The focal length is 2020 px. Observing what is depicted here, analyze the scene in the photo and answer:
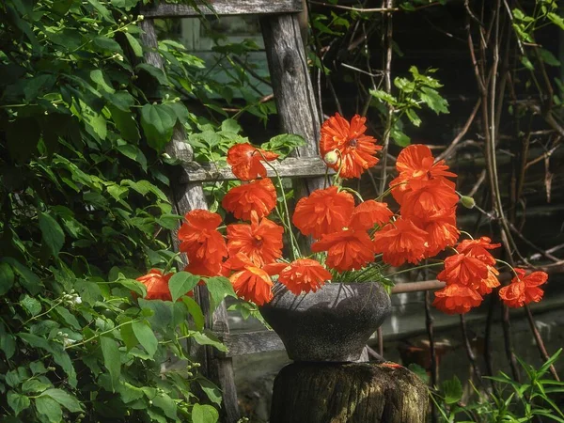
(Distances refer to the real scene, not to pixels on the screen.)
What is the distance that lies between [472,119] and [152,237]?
315cm

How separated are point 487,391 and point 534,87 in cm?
174

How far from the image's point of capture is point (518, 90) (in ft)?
32.3

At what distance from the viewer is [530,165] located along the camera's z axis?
9.77m

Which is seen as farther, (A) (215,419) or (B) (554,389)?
(B) (554,389)

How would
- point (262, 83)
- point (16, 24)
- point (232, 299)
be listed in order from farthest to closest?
point (262, 83) → point (232, 299) → point (16, 24)

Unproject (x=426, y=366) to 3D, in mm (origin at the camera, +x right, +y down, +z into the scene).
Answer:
(627, 672, 8781)

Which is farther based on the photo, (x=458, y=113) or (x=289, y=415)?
(x=458, y=113)

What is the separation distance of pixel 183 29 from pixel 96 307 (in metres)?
3.68

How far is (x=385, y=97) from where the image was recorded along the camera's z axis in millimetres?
7469

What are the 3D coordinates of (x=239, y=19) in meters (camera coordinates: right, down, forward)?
(-0.19, -0.83, 8.75)

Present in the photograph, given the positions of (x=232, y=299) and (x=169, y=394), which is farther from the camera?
(x=232, y=299)

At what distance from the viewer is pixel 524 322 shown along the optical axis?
31.5 feet

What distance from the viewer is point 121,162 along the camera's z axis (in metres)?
5.94

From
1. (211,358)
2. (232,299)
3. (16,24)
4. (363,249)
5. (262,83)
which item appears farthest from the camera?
(262,83)

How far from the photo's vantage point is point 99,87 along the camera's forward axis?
190 inches

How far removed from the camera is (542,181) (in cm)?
985

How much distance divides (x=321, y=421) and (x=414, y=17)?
459 cm

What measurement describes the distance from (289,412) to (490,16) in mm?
4155

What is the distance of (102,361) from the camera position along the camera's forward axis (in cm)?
470

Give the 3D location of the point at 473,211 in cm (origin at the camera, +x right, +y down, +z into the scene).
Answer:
(90, 0, 949)

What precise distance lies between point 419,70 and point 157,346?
5.00 meters

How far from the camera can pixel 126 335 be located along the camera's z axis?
4.27m
